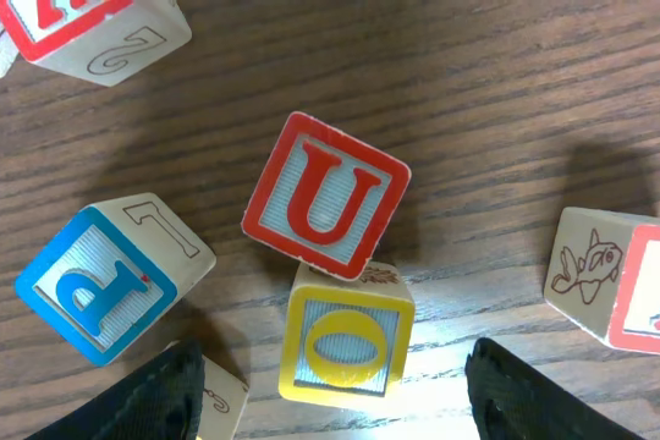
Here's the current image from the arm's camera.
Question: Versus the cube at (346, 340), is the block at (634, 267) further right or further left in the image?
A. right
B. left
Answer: A

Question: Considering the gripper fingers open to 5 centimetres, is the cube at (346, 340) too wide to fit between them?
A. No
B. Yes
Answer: A

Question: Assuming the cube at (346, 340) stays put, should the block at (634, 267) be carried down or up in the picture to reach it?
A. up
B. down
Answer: B

